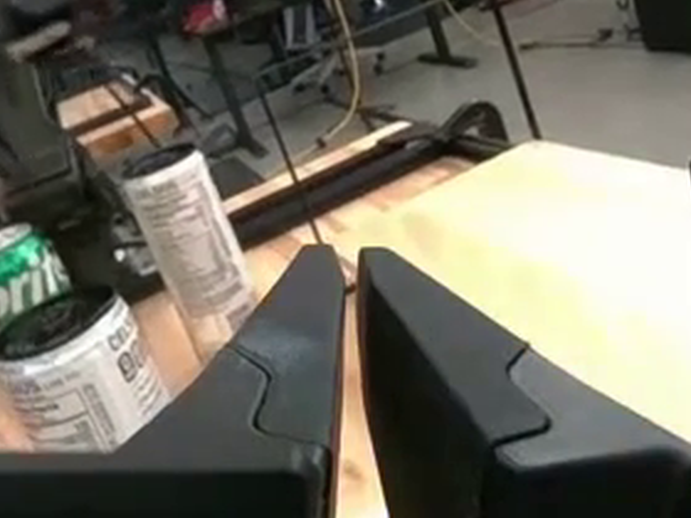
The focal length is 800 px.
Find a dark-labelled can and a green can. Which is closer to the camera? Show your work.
Dark-labelled can: at (75, 366), depth: about 30.4 cm
Green can: at (20, 277), depth: about 65.9 cm
Comparison: 30.4 < 65.9
Closer to the camera: dark-labelled can
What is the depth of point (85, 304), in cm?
33.6
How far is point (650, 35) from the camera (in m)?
3.385
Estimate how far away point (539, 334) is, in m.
0.393
